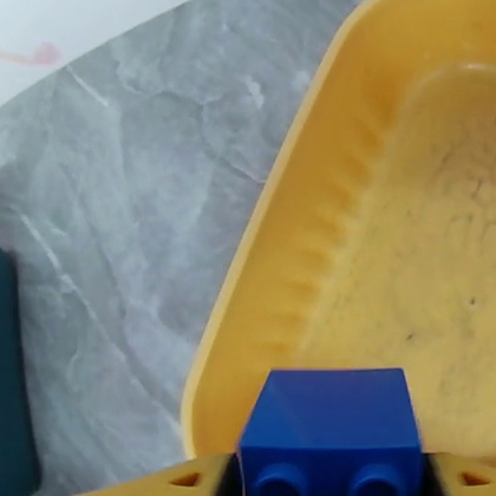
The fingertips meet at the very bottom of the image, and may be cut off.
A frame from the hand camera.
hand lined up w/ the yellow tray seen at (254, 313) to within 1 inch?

no

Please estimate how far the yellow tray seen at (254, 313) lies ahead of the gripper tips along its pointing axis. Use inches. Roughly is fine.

4

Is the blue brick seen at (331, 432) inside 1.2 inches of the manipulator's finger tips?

yes

